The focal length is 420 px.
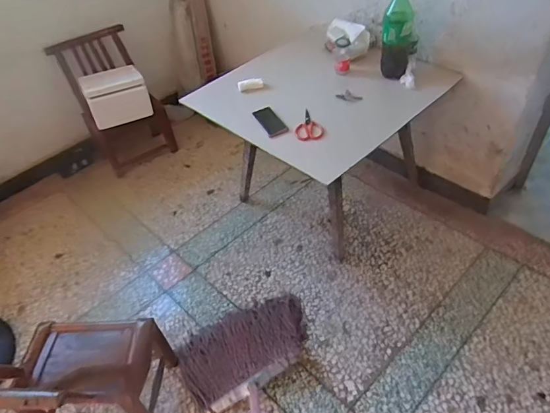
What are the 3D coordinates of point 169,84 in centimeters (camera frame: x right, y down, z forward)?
(-62.4, -71.7, 248.3)

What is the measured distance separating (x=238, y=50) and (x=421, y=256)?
1572 mm

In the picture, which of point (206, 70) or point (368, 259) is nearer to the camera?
point (368, 259)

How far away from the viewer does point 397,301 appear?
1.590m

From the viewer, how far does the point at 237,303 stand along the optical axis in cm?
164.5

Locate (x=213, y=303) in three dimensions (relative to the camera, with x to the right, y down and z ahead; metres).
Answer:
(-0.242, 0.379, 1.653)

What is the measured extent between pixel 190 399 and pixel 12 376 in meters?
0.529

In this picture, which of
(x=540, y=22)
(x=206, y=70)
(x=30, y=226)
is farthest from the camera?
(x=206, y=70)

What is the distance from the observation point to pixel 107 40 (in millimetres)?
2087

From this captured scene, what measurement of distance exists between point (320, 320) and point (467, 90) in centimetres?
100.1

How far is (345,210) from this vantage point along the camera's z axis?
190.6cm

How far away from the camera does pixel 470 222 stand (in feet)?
5.886

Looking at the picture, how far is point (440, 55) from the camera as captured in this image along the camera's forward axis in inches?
59.87

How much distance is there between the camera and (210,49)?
2413mm

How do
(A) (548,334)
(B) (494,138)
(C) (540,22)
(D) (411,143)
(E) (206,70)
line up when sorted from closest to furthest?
(C) (540,22) < (A) (548,334) < (B) (494,138) < (D) (411,143) < (E) (206,70)

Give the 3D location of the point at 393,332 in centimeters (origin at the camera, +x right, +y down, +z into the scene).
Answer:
(42.0, 44.8, 149.6)

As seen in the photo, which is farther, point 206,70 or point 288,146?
point 206,70

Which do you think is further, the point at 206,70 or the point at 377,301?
the point at 206,70

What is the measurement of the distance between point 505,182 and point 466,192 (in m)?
0.150

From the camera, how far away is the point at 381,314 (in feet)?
5.095

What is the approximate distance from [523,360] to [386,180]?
34.76 inches

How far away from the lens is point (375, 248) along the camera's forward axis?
5.779 ft

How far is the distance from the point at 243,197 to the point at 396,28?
96.4 cm
